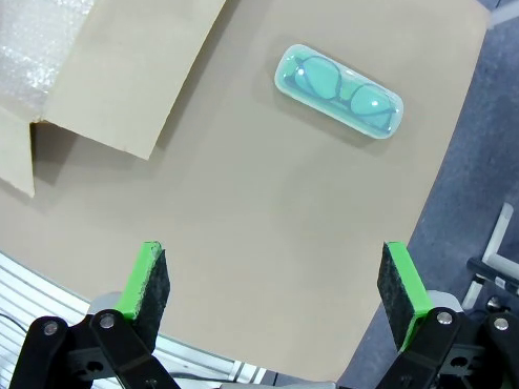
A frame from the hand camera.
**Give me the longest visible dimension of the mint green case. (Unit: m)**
about 0.159 m

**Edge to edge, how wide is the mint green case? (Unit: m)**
about 0.061 m

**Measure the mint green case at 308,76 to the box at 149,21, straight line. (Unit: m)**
about 0.188 m

